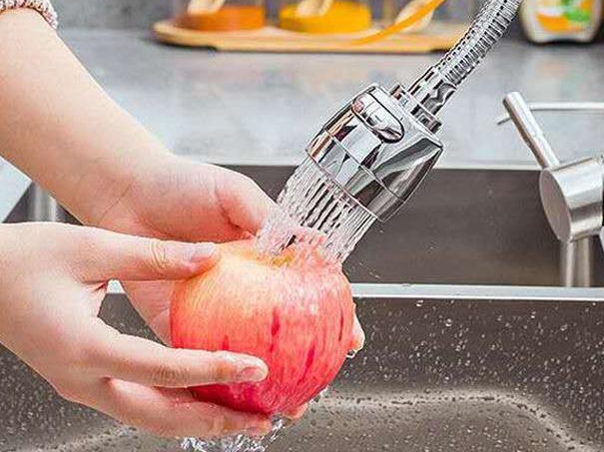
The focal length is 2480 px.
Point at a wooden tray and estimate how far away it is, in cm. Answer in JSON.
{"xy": [308, 41], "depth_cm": 223.8}
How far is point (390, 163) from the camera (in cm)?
137.3
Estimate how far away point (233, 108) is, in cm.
204.7
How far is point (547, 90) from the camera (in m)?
2.099
